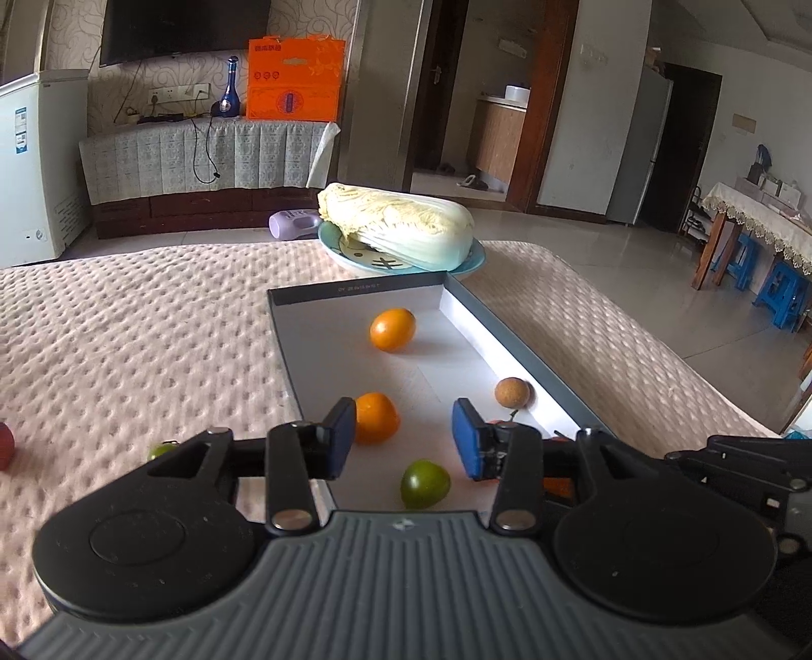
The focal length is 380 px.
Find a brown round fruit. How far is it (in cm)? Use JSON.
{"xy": [511, 393], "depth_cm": 26.3}
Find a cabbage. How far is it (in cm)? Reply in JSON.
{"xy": [430, 232], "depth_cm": 39.7}
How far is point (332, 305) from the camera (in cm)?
31.8
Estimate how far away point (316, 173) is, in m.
1.540
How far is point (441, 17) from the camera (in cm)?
249.4
